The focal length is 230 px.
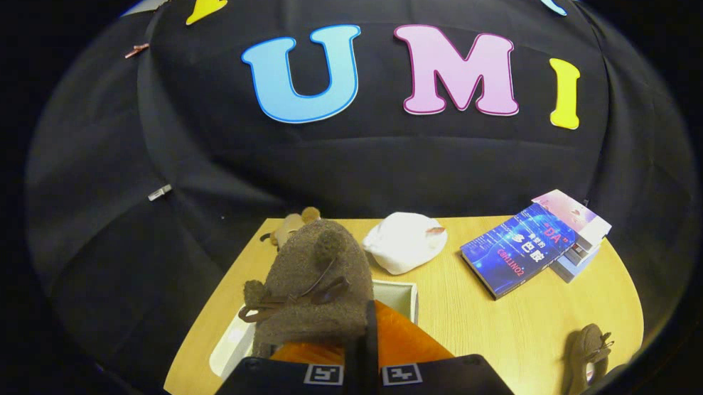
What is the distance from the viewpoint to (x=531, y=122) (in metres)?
0.529

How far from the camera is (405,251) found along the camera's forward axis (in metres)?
0.447

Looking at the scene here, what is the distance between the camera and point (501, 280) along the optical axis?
0.369 metres

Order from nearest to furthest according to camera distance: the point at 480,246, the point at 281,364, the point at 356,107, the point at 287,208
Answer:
the point at 281,364
the point at 480,246
the point at 356,107
the point at 287,208

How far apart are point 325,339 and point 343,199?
66.2cm

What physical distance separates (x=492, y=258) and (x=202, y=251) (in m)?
1.009

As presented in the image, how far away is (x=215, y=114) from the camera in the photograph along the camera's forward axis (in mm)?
620

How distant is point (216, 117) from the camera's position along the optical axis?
627 millimetres

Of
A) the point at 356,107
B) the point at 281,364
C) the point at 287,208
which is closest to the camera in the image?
the point at 281,364

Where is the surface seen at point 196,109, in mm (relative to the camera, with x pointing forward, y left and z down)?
(609, 530, -352)

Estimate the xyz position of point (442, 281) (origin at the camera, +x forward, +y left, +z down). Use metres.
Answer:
(0.448, -0.196, 0.209)

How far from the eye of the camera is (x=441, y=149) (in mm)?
619

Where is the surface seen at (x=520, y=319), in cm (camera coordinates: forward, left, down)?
(30.4, -33.0, 27.1)

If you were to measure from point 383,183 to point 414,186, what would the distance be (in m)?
0.095

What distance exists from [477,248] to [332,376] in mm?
503

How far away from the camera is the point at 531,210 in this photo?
46.7 cm

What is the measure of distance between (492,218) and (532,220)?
16.4 cm

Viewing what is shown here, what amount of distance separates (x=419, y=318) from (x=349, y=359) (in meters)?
0.373

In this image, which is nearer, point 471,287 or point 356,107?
point 471,287

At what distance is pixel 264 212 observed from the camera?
833 mm

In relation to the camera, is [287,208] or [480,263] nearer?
[480,263]

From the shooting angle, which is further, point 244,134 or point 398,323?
point 244,134

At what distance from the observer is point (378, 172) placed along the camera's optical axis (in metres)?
0.682
